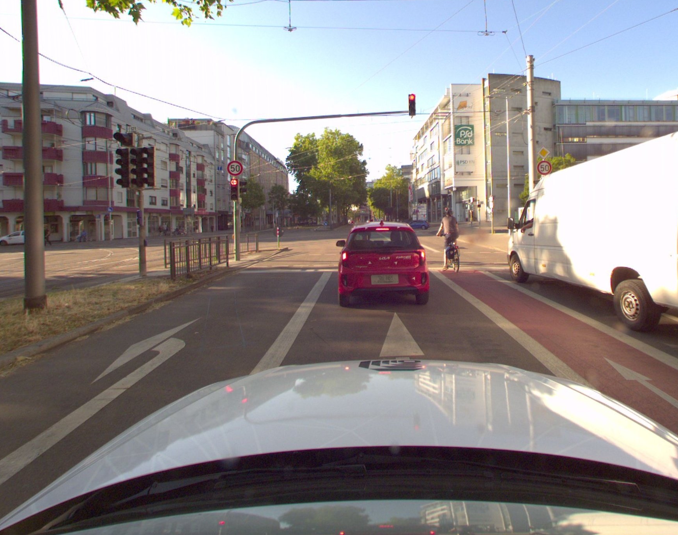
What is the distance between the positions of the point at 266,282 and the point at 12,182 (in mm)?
47096

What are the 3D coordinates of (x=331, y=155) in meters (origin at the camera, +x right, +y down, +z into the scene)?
(-1.21, -19.02, 63.56)

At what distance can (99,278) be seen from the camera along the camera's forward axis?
12.4 metres

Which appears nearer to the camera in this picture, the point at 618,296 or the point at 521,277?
the point at 618,296

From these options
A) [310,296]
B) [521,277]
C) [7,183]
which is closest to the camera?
[310,296]

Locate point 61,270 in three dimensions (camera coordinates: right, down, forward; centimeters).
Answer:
(-1024, -4, 1568)

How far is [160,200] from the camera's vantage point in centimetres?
5946

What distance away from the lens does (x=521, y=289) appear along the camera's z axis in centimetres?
788

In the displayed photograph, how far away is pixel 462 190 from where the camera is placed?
68478 mm

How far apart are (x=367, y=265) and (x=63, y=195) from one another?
50092 millimetres

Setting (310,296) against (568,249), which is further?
(310,296)

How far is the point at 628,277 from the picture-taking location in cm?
532

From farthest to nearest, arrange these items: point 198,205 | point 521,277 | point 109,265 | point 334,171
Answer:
point 198,205 → point 334,171 → point 109,265 → point 521,277

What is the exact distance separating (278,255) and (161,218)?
162 ft

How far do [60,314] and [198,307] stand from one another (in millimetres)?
1875

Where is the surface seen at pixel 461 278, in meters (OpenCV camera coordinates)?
(3.10, 0.28, 9.34)

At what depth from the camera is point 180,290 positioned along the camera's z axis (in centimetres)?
867

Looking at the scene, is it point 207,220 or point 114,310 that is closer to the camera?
point 114,310

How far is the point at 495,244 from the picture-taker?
19449 millimetres

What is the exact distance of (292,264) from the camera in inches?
530

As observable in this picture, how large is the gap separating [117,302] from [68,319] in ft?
3.54

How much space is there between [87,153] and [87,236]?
10.6 meters

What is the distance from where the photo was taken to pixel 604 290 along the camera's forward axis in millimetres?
5495
